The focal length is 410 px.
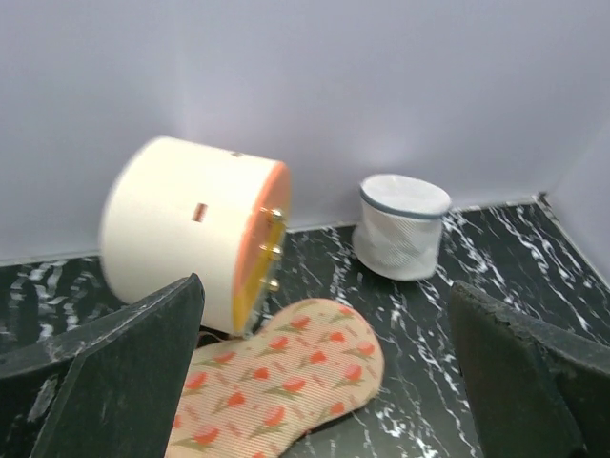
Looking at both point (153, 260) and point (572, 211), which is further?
point (572, 211)

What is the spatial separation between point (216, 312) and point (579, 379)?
468mm

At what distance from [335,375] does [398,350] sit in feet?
0.47

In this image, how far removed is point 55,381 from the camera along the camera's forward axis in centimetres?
7.2

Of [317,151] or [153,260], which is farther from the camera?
[317,151]

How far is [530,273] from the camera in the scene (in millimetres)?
776

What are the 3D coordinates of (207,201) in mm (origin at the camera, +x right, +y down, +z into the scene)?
(-109, -31, 473)

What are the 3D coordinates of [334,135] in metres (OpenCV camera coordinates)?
(0.050, -0.155, 0.689)

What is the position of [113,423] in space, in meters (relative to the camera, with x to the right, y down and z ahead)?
(-0.041, 0.042, 0.090)

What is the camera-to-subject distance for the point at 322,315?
61.1 centimetres

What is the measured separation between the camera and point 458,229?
2.751 feet

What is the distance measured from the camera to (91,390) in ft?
0.27

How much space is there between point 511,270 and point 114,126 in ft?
2.38

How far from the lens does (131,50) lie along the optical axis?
1.703ft

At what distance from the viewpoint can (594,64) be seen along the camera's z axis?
27.53 inches

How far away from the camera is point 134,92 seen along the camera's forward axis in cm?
55.8

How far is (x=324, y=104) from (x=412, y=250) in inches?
10.59

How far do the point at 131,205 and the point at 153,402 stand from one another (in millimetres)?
403

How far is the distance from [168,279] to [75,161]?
0.26m

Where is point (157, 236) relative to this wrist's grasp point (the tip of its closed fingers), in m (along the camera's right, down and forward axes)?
(-0.170, -0.012, 0.320)

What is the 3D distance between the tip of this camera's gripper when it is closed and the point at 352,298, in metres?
0.56

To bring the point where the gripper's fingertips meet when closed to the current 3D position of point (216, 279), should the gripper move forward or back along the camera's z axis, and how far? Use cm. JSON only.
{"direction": "forward", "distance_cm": 31.7}

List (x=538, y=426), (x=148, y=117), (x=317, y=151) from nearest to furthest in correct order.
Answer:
(x=538, y=426) < (x=148, y=117) < (x=317, y=151)

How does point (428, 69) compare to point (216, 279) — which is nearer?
point (216, 279)

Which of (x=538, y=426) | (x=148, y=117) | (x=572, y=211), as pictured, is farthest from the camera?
(x=572, y=211)

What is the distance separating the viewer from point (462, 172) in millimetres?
830

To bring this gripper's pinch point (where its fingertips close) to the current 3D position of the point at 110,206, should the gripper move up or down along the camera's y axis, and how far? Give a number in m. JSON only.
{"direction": "up", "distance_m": 0.045}
